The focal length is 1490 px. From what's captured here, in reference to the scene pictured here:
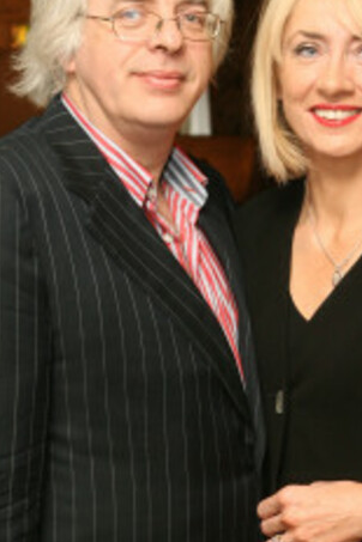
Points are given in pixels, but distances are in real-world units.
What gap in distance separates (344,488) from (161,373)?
11.0 inches

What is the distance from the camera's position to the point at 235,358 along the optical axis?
191 cm

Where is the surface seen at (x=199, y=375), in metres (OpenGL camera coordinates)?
(0.02, -0.13, -1.80)

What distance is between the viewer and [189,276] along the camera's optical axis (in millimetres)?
1883

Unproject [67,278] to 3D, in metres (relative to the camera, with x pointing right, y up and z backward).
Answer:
(-0.13, -0.01, -1.74)

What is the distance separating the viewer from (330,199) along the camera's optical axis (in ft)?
6.67

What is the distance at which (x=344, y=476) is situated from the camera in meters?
1.88

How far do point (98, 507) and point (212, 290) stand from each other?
0.40 metres

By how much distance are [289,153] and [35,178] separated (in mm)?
487

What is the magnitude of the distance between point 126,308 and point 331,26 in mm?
481

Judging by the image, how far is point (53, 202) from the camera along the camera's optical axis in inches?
69.2

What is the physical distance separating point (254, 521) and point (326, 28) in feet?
2.11

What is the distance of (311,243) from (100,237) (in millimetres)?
393

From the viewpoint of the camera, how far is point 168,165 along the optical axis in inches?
81.7

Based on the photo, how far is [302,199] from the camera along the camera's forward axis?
2.17 metres

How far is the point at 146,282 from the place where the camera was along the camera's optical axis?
5.89 ft

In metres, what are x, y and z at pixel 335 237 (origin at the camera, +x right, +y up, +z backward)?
(0.21, 0.05, -2.03)

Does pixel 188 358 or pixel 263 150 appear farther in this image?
pixel 263 150

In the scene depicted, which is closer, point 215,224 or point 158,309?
point 158,309

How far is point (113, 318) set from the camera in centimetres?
175
